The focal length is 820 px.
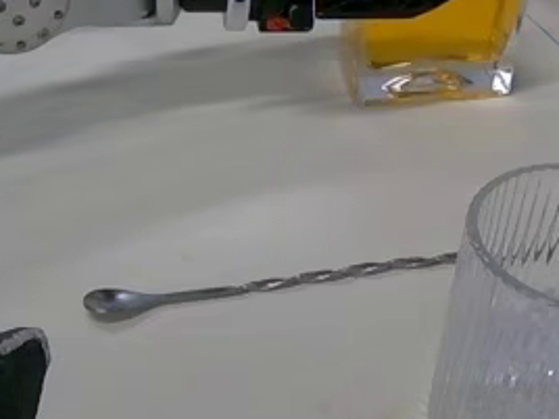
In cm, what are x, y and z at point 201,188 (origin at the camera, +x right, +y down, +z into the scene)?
(-3.9, -1.0, 40.5)

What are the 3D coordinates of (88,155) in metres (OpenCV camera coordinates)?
(-0.099, -0.027, 0.423)

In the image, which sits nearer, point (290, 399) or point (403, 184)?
point (290, 399)

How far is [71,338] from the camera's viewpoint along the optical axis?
0.33m

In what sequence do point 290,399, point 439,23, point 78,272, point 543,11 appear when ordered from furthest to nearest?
1. point 543,11
2. point 439,23
3. point 78,272
4. point 290,399

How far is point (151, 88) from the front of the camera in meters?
0.47

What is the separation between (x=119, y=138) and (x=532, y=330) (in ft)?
0.89

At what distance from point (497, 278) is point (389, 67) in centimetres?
24.5

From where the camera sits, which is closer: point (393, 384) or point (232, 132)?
point (393, 384)

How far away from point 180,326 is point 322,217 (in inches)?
3.65

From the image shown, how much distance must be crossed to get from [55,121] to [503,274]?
11.51 inches

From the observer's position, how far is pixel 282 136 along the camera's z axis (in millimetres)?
438

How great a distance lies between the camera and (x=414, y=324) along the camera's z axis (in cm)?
33.8

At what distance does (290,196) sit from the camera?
40.0cm

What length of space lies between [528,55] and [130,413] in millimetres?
335

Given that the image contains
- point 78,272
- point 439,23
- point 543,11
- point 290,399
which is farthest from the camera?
point 543,11

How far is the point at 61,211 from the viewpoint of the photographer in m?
0.39

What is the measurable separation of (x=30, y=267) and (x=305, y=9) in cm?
17.9

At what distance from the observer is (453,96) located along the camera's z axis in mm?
464

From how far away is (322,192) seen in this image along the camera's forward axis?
1.322 feet

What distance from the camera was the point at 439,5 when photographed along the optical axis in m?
0.42

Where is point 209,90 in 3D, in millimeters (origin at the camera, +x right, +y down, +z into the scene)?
(-40, -66, 471)

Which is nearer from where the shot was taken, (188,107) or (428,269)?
(428,269)
